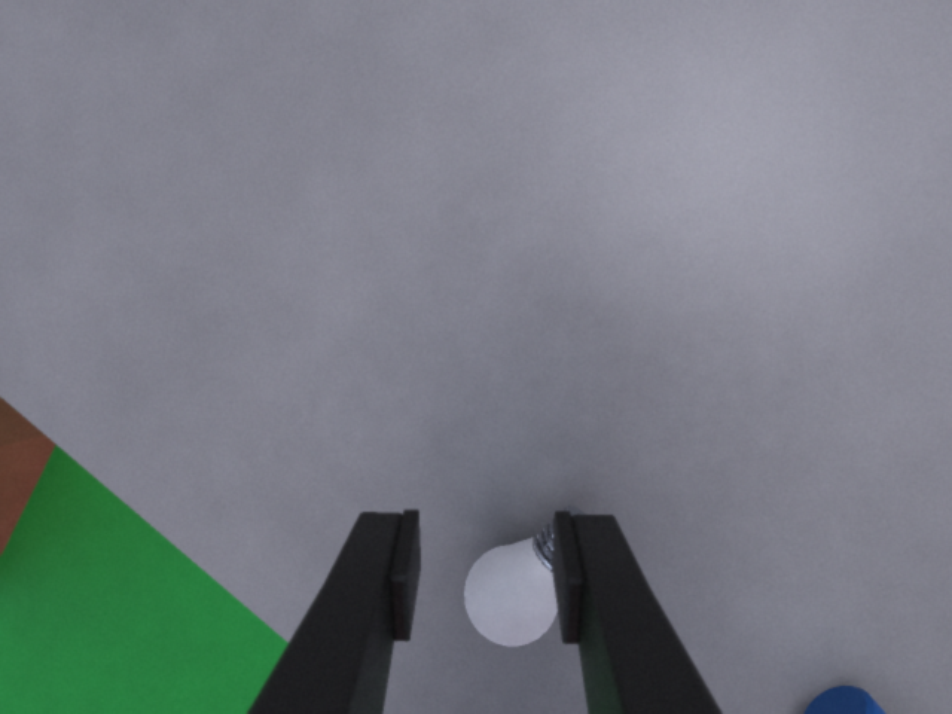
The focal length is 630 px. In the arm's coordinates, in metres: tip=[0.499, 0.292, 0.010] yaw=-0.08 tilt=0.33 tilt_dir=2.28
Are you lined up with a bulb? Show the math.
Bulb: pixel (515, 589)
Spot straight below the gripper: (554, 425)
Gap right in the image ≈ -0.005 m
Gap up in the image ≈ -0.034 m
Image right, in the arm's axes = (cos(yaw), sin(yaw)) = (cos(-0.08), sin(-0.08)) = (0.997, -0.080)
Image up, in the arm's axes = (-sin(yaw), cos(yaw)) = (0.080, 0.997)
Move = gap right · image right + gap up · image up = -0.005 · (0.997, -0.080) + (-0.034) · (0.080, 0.997) = (-0.008, -0.033) m
Goal = tip + move = (0.499, 0.292) + (-0.008, -0.033) = (0.491, 0.259) m
Length of the move = √((-0.008)² + (-0.033)²) = 0.034 m
Lined up (within 0.02 m)? 0.034 ≥ 0.02, so no
